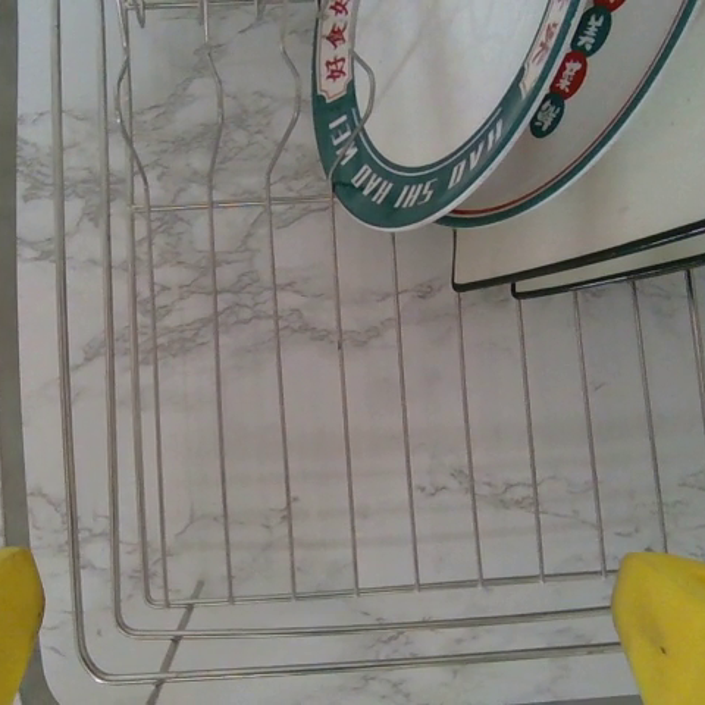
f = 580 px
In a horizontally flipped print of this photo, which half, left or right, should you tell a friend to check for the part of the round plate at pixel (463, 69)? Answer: left
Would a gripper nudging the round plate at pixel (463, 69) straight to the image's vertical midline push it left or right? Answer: left
